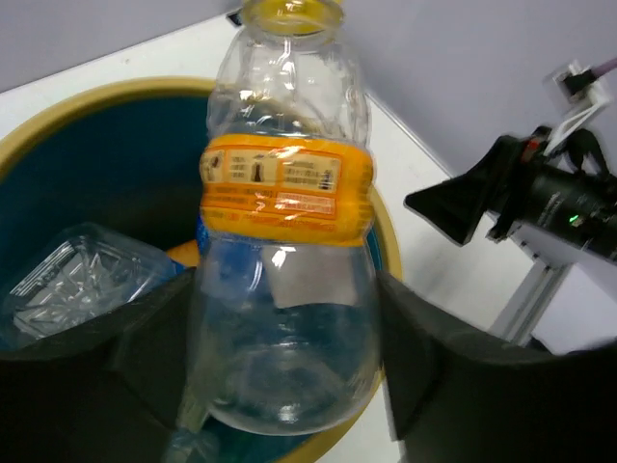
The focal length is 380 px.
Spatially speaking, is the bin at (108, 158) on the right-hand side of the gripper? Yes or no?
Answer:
No
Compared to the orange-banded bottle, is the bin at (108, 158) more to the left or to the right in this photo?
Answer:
left
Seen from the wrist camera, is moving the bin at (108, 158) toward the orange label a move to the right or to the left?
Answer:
right
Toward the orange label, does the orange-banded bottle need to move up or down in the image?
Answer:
up
